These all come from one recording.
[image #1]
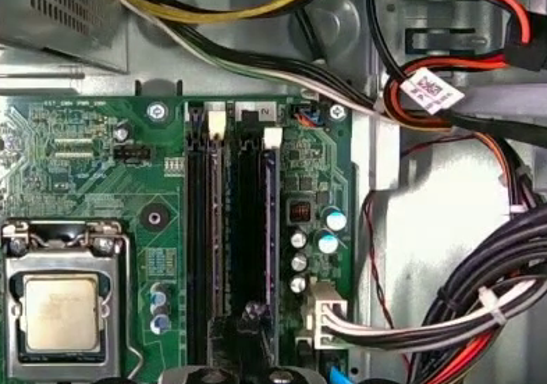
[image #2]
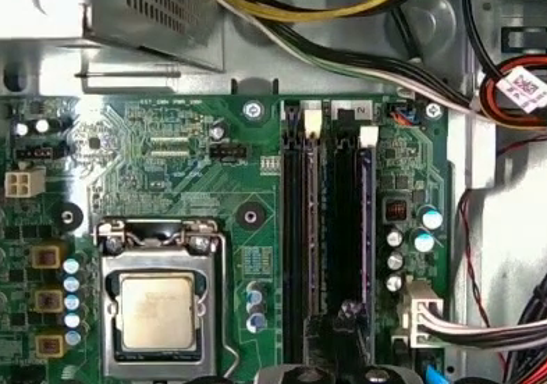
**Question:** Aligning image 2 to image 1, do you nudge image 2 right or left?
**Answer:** left

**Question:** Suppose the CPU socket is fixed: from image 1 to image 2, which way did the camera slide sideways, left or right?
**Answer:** left

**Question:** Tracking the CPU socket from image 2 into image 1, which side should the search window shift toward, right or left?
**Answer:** left

